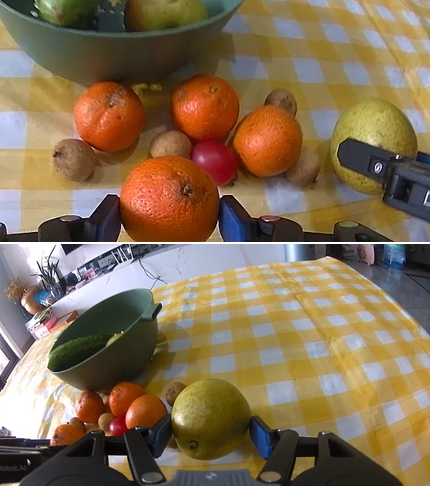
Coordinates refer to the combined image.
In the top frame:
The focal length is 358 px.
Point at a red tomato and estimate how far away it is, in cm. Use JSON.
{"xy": [214, 161], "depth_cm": 21.2}
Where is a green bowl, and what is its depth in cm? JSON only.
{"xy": [114, 48], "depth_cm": 18.3}
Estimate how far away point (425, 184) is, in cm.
13.9
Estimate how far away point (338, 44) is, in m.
0.33
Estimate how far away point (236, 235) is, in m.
0.11
